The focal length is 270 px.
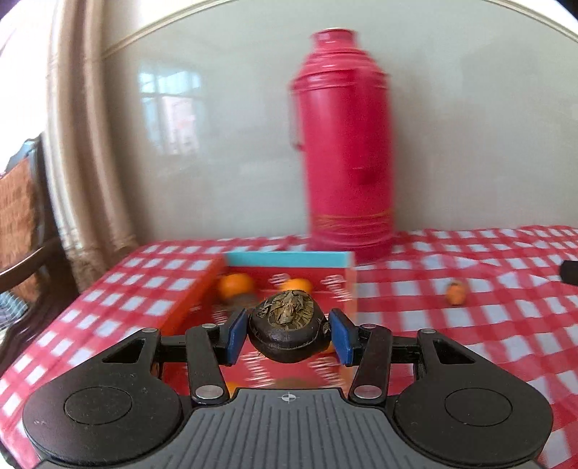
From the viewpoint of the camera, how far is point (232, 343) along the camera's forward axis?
4.05 inches

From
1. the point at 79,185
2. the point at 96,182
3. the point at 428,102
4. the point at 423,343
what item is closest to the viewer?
the point at 423,343

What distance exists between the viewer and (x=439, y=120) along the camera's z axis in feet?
1.334

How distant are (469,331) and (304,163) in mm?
317

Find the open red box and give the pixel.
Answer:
(289, 259)

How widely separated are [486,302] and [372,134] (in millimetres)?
256

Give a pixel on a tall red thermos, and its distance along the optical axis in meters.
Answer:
(348, 144), 0.323 meters

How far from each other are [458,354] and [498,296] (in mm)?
286

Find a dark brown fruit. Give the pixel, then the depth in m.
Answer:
[288,331], 0.128 m

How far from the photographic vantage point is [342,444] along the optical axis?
0.142ft

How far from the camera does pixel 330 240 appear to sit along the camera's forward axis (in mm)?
394

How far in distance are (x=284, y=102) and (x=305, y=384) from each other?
1.507 ft

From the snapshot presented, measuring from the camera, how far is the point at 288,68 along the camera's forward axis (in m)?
0.422

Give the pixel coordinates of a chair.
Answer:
[21, 223]

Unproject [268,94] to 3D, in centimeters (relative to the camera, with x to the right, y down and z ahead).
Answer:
(-3.9, -29.4, 45.0)

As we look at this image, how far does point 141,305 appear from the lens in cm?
34.8

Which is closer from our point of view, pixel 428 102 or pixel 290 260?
pixel 290 260

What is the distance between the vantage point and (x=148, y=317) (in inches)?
12.53

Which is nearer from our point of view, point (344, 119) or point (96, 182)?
point (344, 119)

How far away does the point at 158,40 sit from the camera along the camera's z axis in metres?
0.421

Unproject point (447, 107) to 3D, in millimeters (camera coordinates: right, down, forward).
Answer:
(299, -267, 391)
